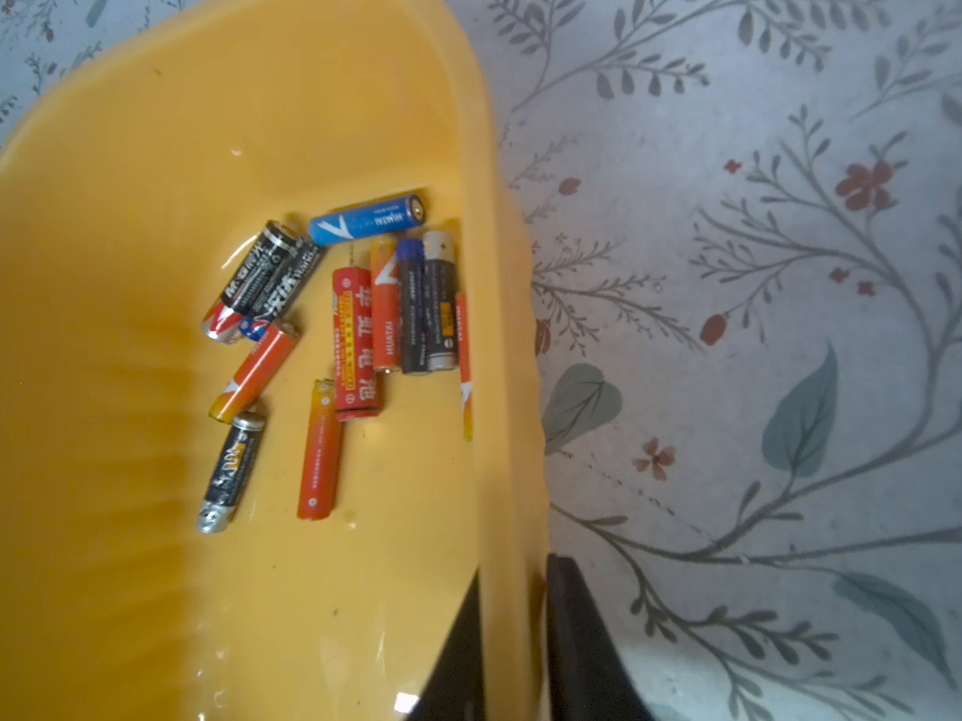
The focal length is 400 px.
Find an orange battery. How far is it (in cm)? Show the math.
Position in the image: (264, 362)
Endpoints: (220, 421), (290, 325)
Size in pixels = √((290 − 220)² + (421 − 325)²) = 119 px
Real size ≈ 4.3 cm
Distance from the camera = focal length × real size ÷ size in pixels = 400 × 4.3 ÷ 119 = 14.5 cm
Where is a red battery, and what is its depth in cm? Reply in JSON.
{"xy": [356, 392], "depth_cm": 13.3}
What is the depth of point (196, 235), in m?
0.156
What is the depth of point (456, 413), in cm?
13.3
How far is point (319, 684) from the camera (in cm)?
13.6
